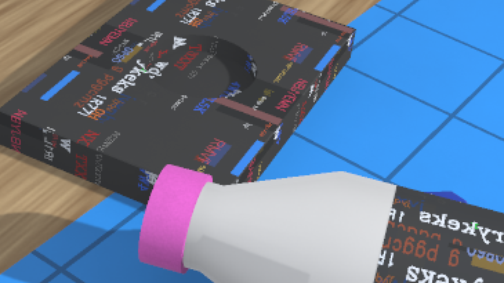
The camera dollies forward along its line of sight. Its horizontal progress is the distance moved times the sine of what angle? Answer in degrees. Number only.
53

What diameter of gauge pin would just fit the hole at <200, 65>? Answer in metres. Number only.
0.04

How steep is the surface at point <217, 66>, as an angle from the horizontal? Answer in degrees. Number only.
0

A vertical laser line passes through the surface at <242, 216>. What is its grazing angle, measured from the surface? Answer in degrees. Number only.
55

